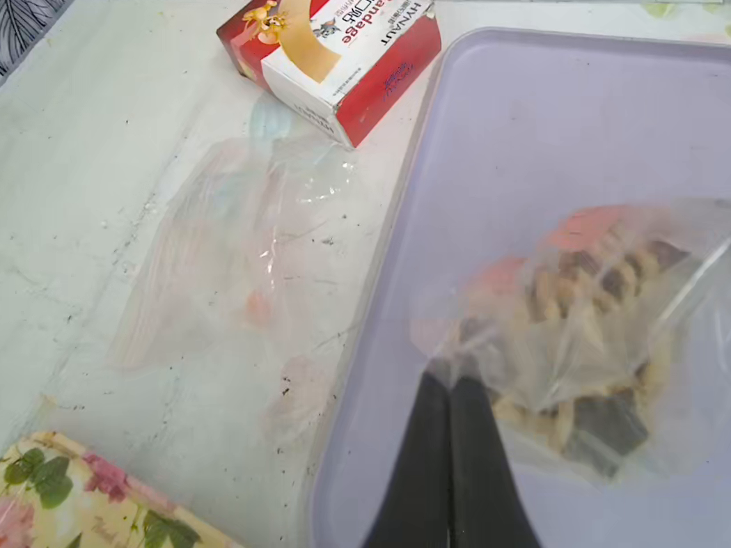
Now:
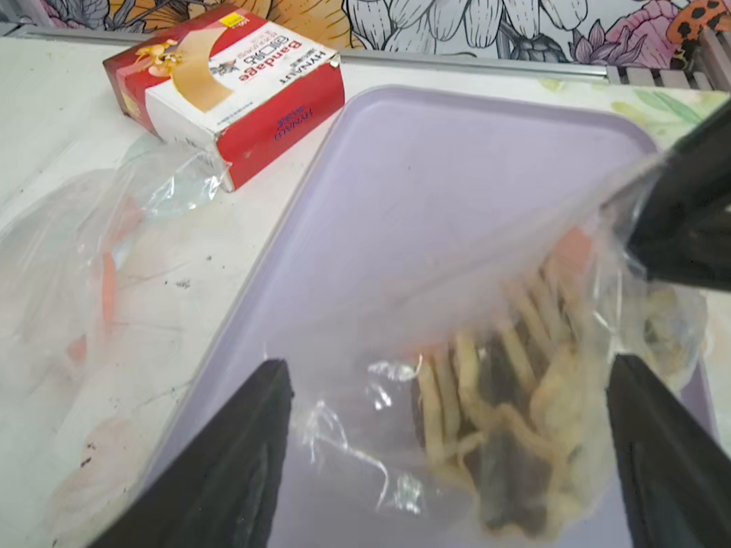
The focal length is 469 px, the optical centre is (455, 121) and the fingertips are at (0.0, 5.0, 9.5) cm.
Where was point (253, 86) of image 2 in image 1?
[358, 49]
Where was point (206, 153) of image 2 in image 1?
[326, 122]
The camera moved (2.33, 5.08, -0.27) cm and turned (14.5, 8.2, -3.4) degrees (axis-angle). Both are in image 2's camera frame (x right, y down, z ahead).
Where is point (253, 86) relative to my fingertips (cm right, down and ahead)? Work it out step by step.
In image 1: (358, 49)
Lens distortion: small
Corrected for the turn = (358, 49) rotated by (-14.5, -8.2, 3.4) degrees = (287, 160)
Shift in y = 160 - 86 = 74 px
Pixels from centre = 160 - 121 = 39 px
Depth = (focal length · move down - pixels from centre · move ahead) / shift = (469 · 5.08 - 39 · (-0.27)) / 74 = (2382.52 - (-10.53)) / 74 = 2393.05 / 74 = 32.3 cm
Right of the camera ≈ -13.8 cm
Down from the camera ≈ -2.2 cm
From the fingertips = (right, down, depth) - fingertips = (-13.8, -2.2, 32.3) - (0.0, 5.0, 9.5) = (-13.8, -7.2, 22.8) cm
Between the fingers? no
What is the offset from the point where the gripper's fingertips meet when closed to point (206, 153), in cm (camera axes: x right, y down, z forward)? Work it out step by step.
In image 1: (326, 122)
Lens distortion: small
Corrected for the turn = (326, 122) rotated by (-14.5, -8.2, 3.4) degrees = (241, 236)
Shift in y = 236 - 153 = 83 px
Pixels from centre = 236 - 121 = 115 px
Depth = (focal length · move down - pixels from centre · move ahead) / shift = (469 · 5.08 - 115 · (-0.27)) / 83 = (2382.52 - (-31.05)) / 83 = 2413.57 / 83 = 29.1 cm
Right of the camera = (x - centre x) · depth / focal length = (206 - 455) · 29.1 / 469 = -15.4 cm
Down from the camera = (y - centre y) · depth / focal length = (153 - 121) · 29.1 / 469 = 2.0 cm
From the fingertips = (right, down, depth) - fingertips = (-15.4, 2.0, 29.1) - (0.0, 5.0, 9.5) = (-15.4, -3.0, 19.6) cm
Between the fingers? no
